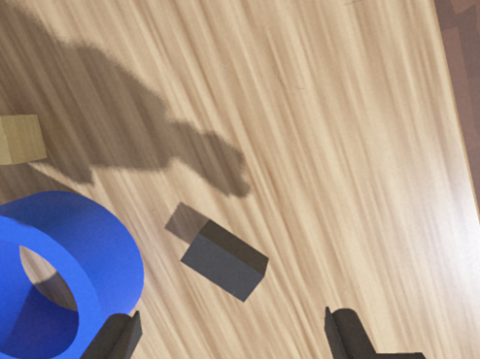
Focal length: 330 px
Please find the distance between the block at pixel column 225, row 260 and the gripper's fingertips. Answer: 6 cm
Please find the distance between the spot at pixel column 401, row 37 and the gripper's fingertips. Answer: 15 cm
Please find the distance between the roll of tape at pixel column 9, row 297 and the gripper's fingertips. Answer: 18 cm
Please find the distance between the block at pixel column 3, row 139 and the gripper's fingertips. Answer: 16 cm
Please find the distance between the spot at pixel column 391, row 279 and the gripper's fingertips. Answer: 11 cm
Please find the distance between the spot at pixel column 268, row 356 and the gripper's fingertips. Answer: 12 cm
